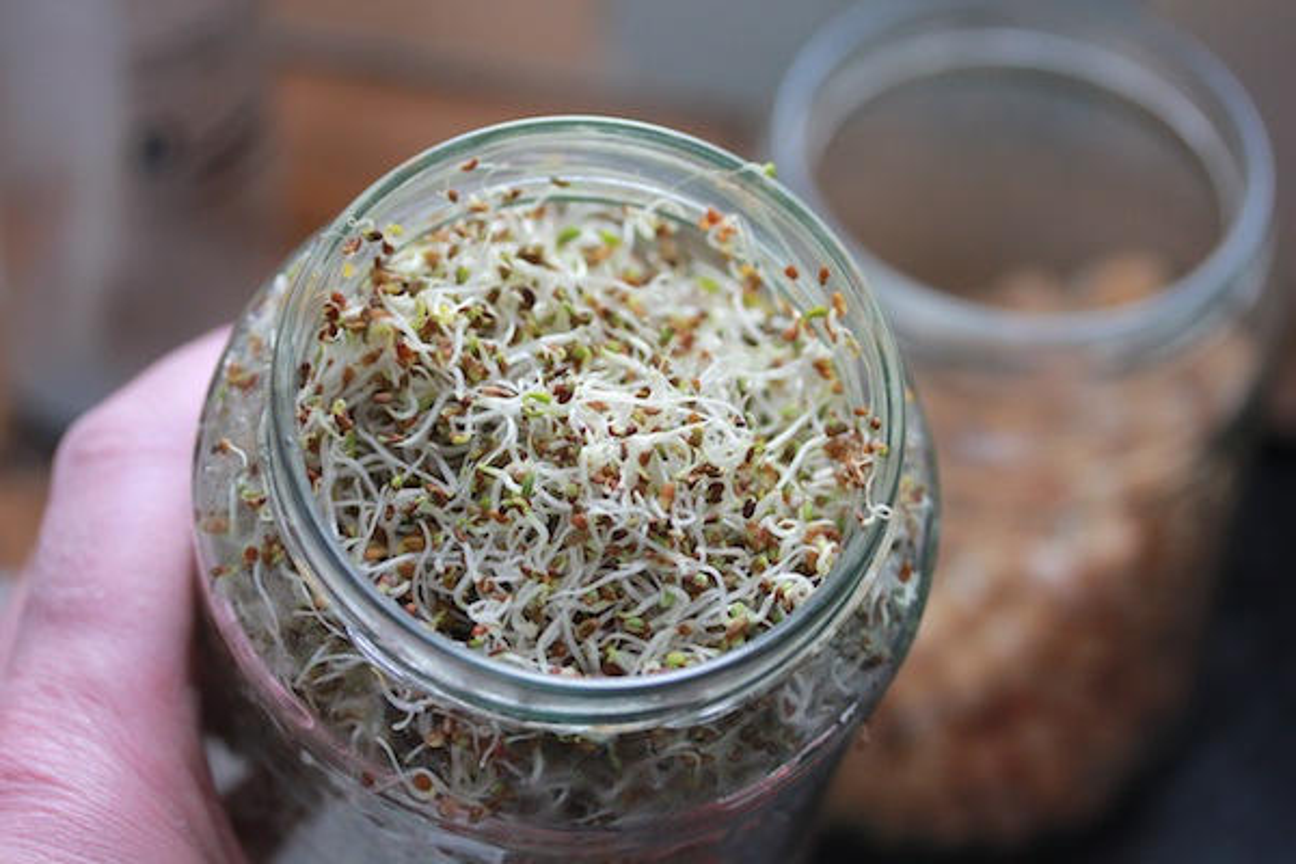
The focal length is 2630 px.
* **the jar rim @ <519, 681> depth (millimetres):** 338
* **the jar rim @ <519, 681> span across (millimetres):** 83
